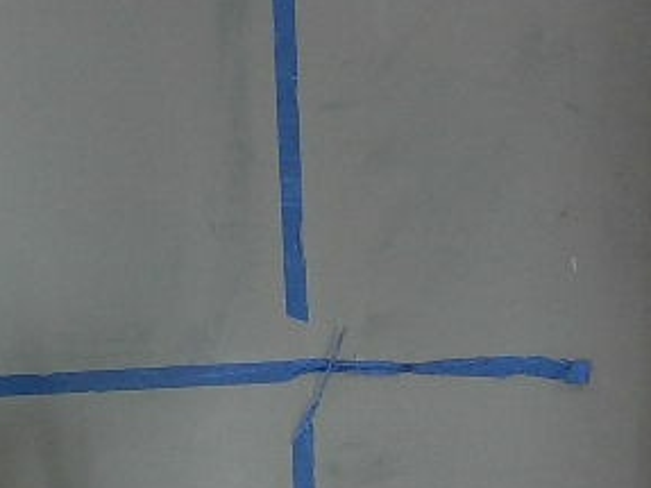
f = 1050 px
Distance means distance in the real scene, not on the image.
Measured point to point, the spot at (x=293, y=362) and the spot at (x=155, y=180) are 4.1 in apart.
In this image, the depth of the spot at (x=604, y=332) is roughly 19.6 in.
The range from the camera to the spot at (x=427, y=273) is 19.3 in.
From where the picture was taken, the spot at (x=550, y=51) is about 19.5 in away.
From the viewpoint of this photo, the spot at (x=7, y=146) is 18.6 in away.
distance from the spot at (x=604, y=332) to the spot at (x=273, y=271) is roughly 6.1 in
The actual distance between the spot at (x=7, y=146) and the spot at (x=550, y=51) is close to 9.8 in.
